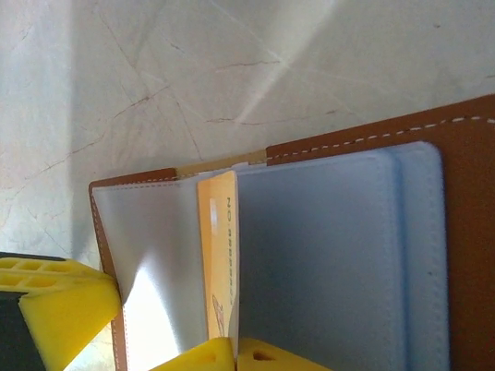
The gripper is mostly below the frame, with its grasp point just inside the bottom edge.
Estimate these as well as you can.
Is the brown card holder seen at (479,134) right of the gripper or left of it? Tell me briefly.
Looks like right.

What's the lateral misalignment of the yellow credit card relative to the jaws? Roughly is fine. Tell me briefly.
Around 5mm left.

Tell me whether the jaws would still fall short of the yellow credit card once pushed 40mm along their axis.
no

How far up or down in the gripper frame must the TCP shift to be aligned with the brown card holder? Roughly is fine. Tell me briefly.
Approximately 57mm up.

